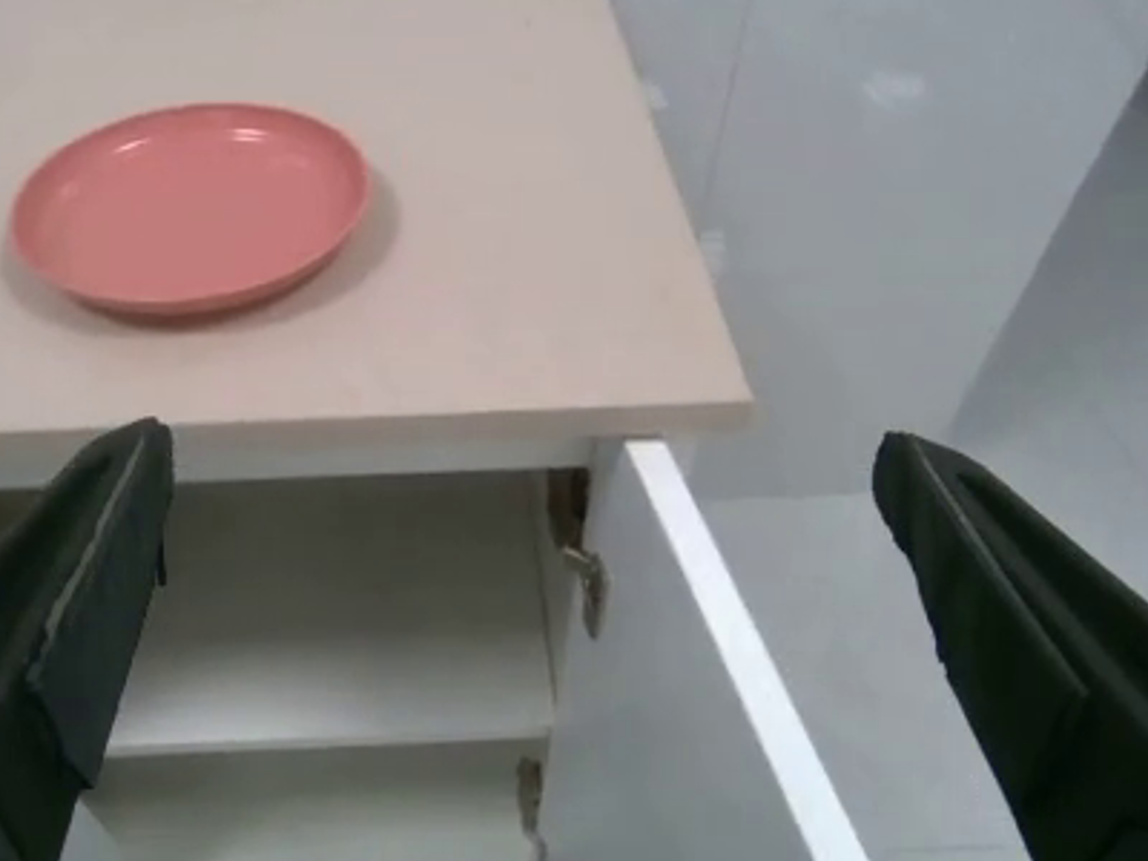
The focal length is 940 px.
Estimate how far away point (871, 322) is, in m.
1.197
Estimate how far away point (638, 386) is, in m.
0.396
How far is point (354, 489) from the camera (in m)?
0.811
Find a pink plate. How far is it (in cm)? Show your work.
Position in the image: (193, 208)
Edges: (12, 213), (363, 213)
Size in pixels = 363 - 12 = 351 px
Physical size: about 16.4 cm
Distance from the camera = focal length * physical size / size in pixels = 940 * 16.4 / 351 = 43.9 cm
